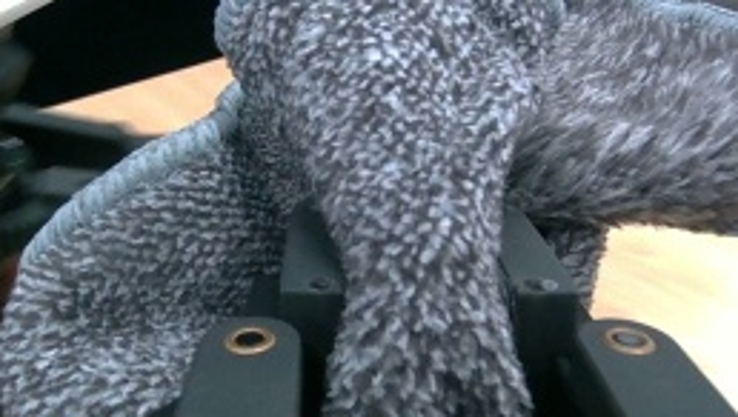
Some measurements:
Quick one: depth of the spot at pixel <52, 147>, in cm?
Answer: About 17.4 centimetres
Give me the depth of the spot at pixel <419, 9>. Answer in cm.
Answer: About 8.9 centimetres
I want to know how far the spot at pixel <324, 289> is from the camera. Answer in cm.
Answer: About 7.6 centimetres
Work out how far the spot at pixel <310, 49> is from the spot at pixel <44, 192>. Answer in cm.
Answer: About 10.9 centimetres
